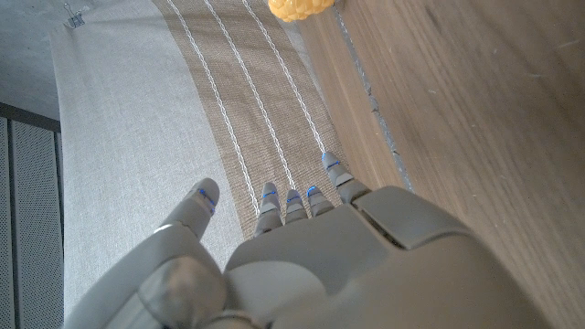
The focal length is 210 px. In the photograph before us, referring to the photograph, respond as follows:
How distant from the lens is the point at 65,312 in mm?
512

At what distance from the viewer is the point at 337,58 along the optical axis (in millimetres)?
355

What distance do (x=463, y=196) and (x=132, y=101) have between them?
81.1 centimetres

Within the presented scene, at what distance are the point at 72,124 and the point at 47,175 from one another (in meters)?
0.847

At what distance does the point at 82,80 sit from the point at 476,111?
39.37 inches

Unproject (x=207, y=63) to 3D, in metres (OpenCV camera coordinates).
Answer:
(-0.245, -0.298, 0.627)

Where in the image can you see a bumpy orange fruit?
(292, 7)

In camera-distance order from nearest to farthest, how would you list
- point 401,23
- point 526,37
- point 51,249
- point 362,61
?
1. point 526,37
2. point 401,23
3. point 362,61
4. point 51,249

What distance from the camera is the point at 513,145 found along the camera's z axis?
0.117m

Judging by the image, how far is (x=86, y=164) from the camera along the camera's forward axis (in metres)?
0.602

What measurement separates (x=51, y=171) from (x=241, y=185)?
54.42 inches

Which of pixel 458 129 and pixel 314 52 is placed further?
pixel 314 52

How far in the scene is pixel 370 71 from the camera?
255 millimetres

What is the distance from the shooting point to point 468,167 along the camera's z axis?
0.500 feet

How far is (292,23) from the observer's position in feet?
2.019

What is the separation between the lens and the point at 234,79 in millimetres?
602

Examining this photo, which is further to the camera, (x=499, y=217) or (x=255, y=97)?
(x=255, y=97)

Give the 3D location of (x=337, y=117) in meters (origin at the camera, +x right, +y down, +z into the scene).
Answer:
(0.115, -0.110, 0.472)
